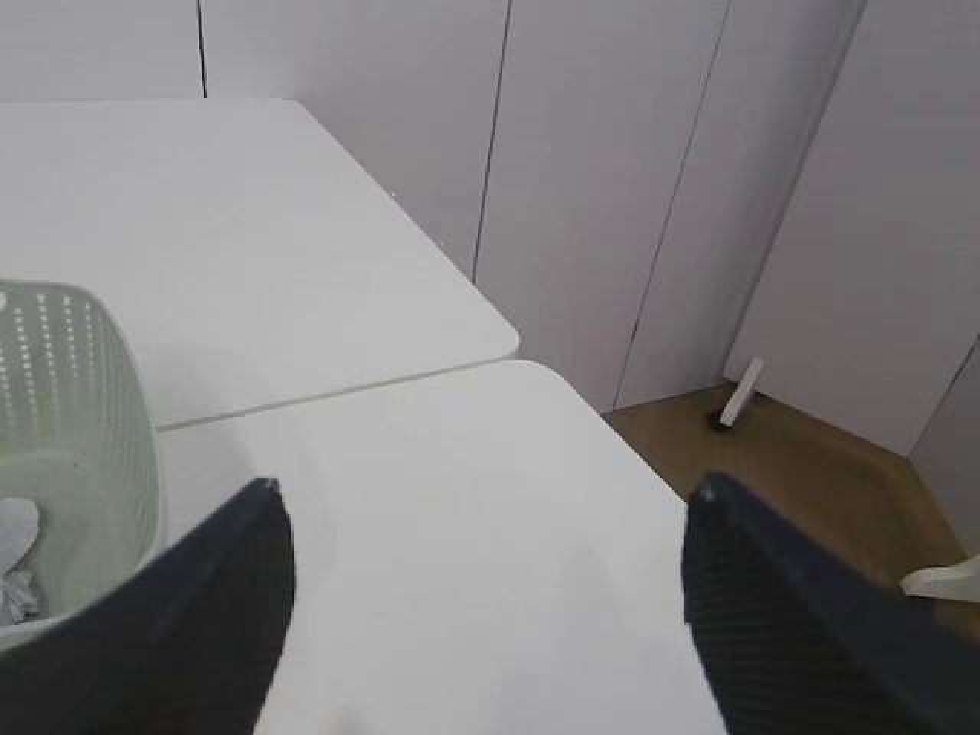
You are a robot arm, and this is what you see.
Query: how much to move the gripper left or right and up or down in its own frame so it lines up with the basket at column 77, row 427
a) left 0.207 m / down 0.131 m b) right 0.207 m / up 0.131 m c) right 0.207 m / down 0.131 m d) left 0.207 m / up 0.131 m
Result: a
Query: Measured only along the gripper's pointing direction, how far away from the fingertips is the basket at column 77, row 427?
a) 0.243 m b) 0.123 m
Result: a
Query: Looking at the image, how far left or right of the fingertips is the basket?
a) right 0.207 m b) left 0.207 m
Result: b
